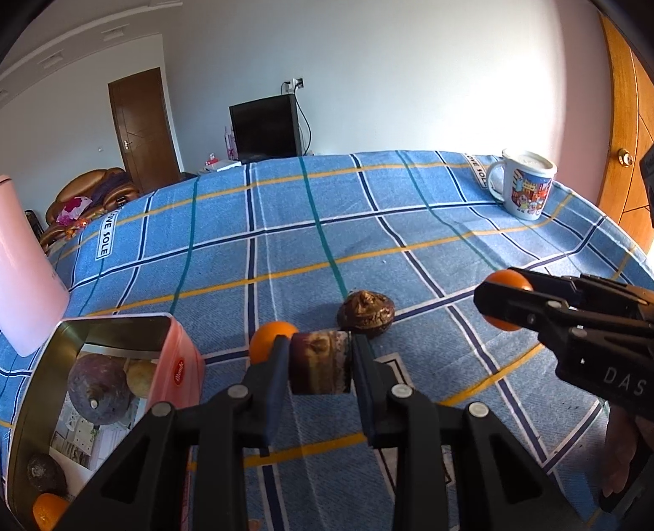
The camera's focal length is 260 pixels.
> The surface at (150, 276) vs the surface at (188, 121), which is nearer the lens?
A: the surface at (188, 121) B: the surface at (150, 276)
B
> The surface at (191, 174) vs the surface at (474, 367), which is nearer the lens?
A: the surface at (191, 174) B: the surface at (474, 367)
B
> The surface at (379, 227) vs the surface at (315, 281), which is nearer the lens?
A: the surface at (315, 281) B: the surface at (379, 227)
A
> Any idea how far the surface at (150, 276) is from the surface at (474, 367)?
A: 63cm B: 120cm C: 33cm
C
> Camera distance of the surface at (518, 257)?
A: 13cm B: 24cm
B
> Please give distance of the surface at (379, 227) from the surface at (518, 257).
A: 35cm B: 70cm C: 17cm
C
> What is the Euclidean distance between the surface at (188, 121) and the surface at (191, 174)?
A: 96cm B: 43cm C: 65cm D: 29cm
A
